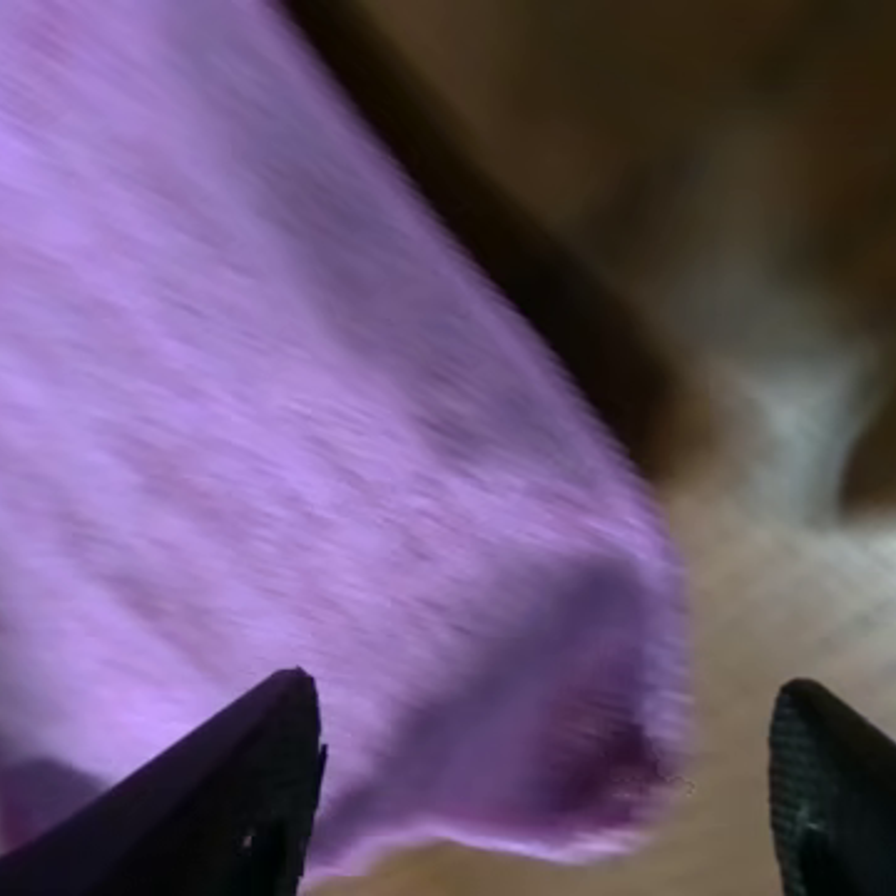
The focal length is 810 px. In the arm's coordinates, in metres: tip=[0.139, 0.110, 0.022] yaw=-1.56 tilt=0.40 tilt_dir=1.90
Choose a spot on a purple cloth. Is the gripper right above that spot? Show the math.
Purple cloth: at (182, 449)
Going straight down, the gripper lands at: (611, 601)
Error right in the image ≈ -0.087 m
Error up in the image ≈ 0.000 m
Image right, in the arm's axes = (cos(yaw), sin(yaw)) = (cos(-1.56), sin(-1.56)) = (0.011, -1.000)
Image up, in the arm's axes = (-sin(yaw), cos(yaw)) = (1.000, 0.011)
Move = error right * image right + error up * image up = -0.087 * (0.011, -1.000) + 0.000 * (1.000, 0.011) = (-0.001, 0.087) m
New position = tip + move = (0.139, 0.110) + (-0.001, 0.087) = (0.138, 0.197) m
Distance to move = sqrt((-0.001)^2 + 0.087^2) = 0.087 m
Lined up (within 0.02 m)? 0.087 >= 0.02, so no
